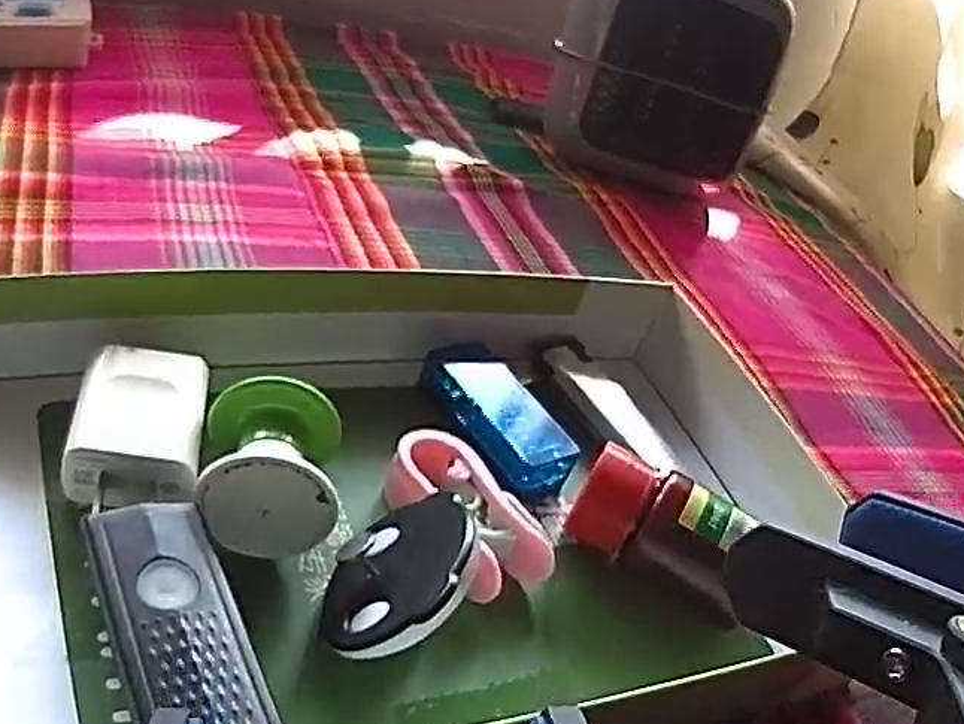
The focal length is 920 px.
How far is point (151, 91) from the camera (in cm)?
40.5
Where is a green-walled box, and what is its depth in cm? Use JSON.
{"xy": [302, 294], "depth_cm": 26.3}
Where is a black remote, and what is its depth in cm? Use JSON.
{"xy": [184, 630], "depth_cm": 17.9}
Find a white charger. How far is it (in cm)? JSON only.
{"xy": [136, 420], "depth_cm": 22.1}
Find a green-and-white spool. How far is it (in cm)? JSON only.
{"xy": [269, 472], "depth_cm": 20.6}
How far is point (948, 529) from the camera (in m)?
0.157
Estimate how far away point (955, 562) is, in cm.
15.5
